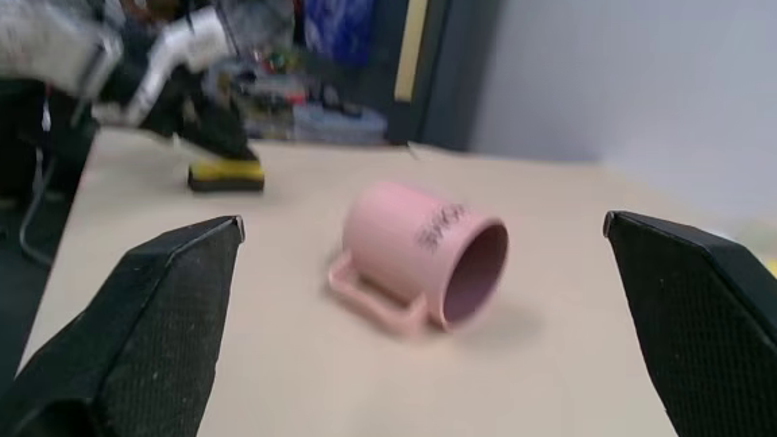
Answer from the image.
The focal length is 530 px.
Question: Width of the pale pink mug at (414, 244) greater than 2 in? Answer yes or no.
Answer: yes

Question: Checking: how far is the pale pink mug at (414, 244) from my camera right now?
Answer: Around 32.1 cm.

